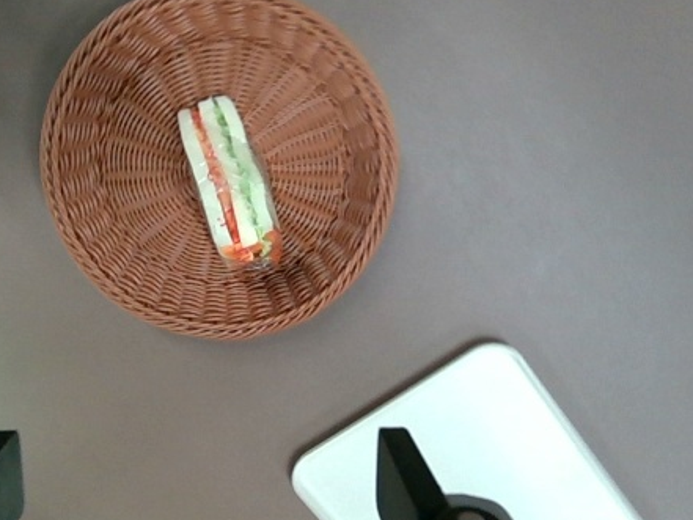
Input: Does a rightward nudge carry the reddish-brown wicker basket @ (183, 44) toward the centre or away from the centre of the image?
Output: toward the centre
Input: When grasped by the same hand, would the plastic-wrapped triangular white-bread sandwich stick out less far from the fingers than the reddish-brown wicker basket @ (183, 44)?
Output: yes
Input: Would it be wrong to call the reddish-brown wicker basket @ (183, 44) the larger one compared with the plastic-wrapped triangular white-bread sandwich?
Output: no
